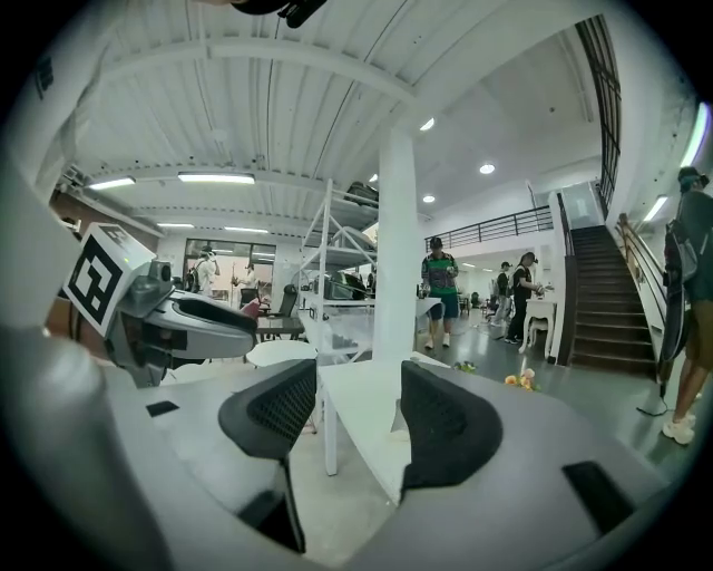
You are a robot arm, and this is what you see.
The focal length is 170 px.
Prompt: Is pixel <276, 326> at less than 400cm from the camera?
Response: yes

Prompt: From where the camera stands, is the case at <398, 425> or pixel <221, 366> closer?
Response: the case at <398, 425>

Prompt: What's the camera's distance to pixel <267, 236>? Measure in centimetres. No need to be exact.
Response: approx. 508cm

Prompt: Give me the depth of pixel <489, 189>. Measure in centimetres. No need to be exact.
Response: approx. 491cm

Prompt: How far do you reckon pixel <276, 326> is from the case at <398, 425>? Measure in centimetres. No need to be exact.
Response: approx. 180cm

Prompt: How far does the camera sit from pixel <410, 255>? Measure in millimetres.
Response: approx. 1266mm

